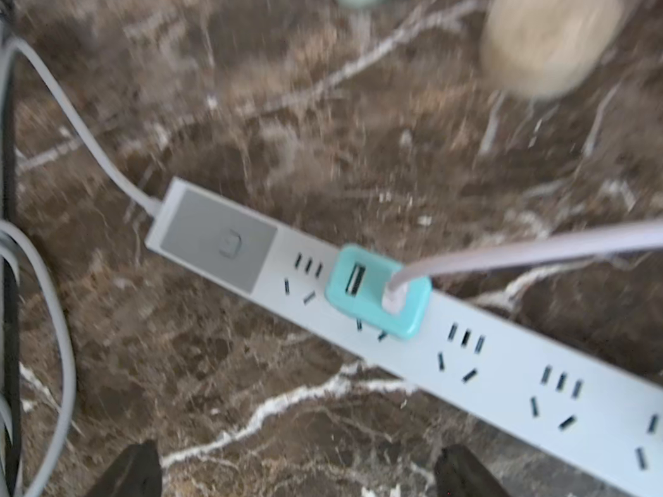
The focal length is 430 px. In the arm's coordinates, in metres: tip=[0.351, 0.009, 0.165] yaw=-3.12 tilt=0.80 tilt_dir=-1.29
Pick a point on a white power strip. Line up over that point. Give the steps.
White power strip: at (547, 392)
Where the gripper would land: (364, 404)
Error right in the image ≈ 0.084 m
Error up in the image ≈ 0.008 m
Image right, in the arm's axes = (cos(yaw), sin(yaw)) = (cos(-3.12), sin(-3.12)) = (-1.000, -0.022)
Image up, in the arm's axes = (-sin(yaw), cos(yaw)) = (0.022, -1.000)
Move = error right × image right + error up × image up = 0.084 × (-1.000, -0.022) + 0.008 × (0.022, -1.000) = (-0.084, -0.010) m
New position = tip + move = (0.351, 0.009) + (-0.084, -0.010) = (0.267, -0.001) m
Distance to move = √((-0.084)² + (-0.010)²) = 0.085 m
Lined up before moving (within 0.02 m)? 0.085 ≥ 0.02, so no
